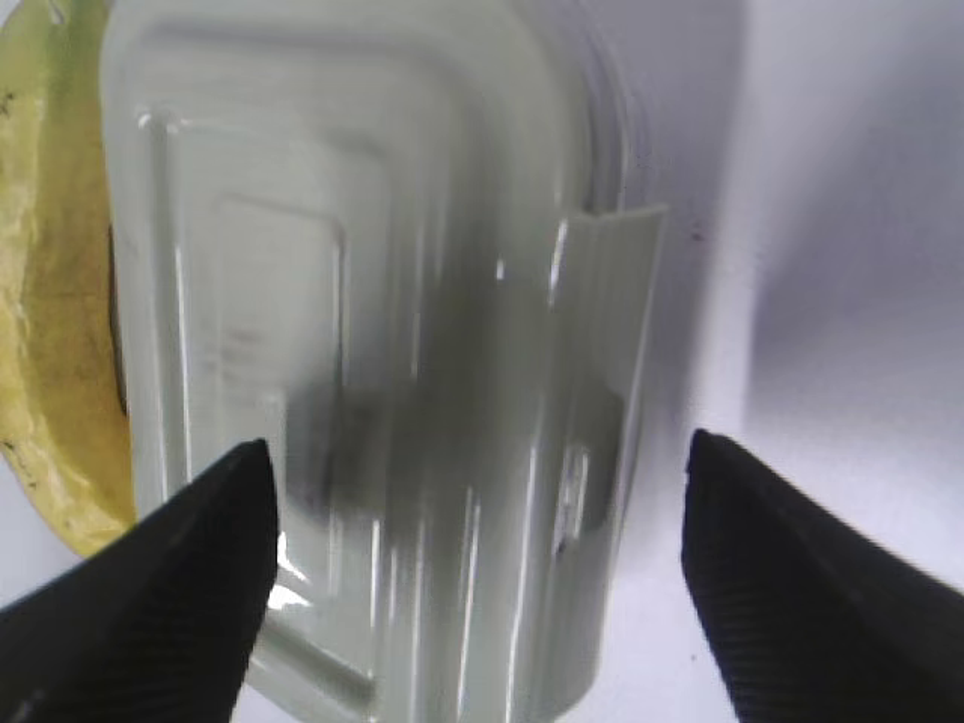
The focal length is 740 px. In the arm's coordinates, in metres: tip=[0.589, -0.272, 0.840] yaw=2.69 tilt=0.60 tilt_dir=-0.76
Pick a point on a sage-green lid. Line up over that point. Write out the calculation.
Sage-green lid: pixel (392, 347)
Going straight down, the gripper lands at: (478, 488)
Offset right in the image ≈ -0.008 m
Offset up in the image ≈ 0.025 m
Image right, in the arm's axes = (cos(yaw), sin(yaw)) = (cos(2.69), sin(2.69)) = (-0.900, 0.436)
Image up, in the arm's axes = (-sin(yaw), cos(yaw)) = (-0.436, -0.900)
Move = offset right × image right + offset up × image up = -0.008 × (-0.900, 0.436) + 0.025 × (-0.436, -0.900) = (-0.004, -0.026) m
New position = tip + move = (0.589, -0.272) + (-0.004, -0.026) = (0.585, -0.298) m
Length of the move = √((-0.004)² + (-0.026)²) = 0.026 m
Already lined up (within 0.02 m)? 0.026 ≥ 0.02, so no
